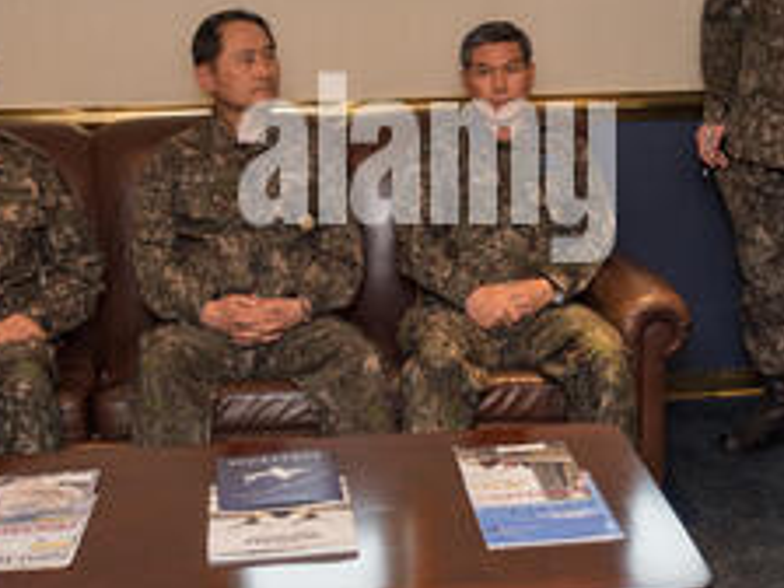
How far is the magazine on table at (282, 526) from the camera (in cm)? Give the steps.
Edges: (206, 528), (355, 516)
Real size ≈ 23.1 cm
Apparent size = √((355 - 206)² + (528 - 516)²) = 149 px
Focal length ≈ 1320 px
Depth = focal length × real size / apparent size = 1320 × 23.1 / 149 = 204.6 cm
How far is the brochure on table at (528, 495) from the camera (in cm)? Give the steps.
Edges: (454, 449), (623, 538)
Real size ≈ 31.1 cm
Apparent size = √((623 - 454)² + (538 - 449)²) = 191 px
Depth = focal length × real size / apparent size = 1320 × 31.1 / 191 = 214.9 cm
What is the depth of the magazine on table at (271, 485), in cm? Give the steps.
Edges: (213, 486), (341, 476)
Real size ≈ 21.7 cm
Apparent size = √((341 - 213)² + (486 - 476)²) = 128 px
Depth = focal length × real size / apparent size = 1320 × 21.7 / 128 = 223.8 cm
